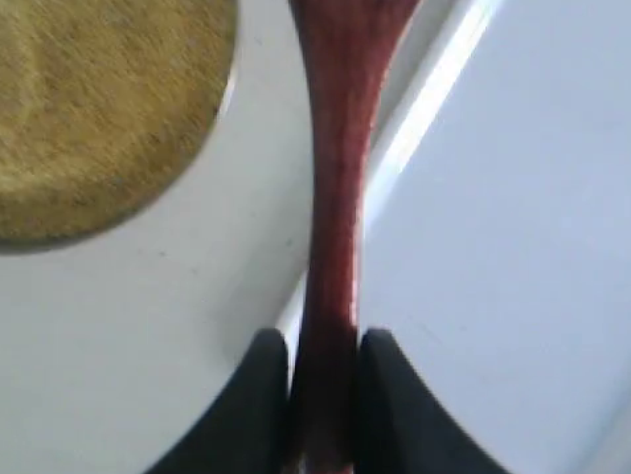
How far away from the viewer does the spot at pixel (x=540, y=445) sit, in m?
Around 0.320 metres.
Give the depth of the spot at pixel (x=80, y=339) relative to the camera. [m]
Around 0.293 metres.
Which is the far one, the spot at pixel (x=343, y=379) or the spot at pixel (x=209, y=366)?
The spot at pixel (x=209, y=366).
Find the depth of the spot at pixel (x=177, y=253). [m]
Around 0.286 metres.
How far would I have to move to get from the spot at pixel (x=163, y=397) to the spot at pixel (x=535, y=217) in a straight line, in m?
Around 0.187 metres.
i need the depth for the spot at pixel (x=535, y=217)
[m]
Around 0.290 metres.
